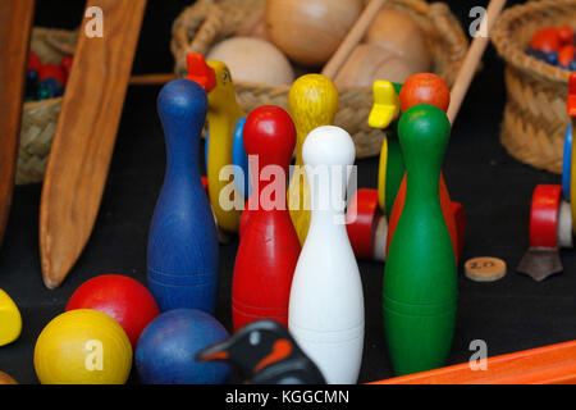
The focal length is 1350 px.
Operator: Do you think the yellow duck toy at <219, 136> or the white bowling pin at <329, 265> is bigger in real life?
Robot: The white bowling pin.
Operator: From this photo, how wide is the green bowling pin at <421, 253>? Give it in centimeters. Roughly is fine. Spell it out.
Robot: Four centimetres.
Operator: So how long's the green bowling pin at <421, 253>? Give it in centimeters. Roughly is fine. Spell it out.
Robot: Eighteen centimetres.
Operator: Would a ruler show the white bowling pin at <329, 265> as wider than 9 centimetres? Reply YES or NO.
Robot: NO.
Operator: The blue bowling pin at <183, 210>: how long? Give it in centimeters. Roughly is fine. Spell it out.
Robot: Sixteen centimetres.
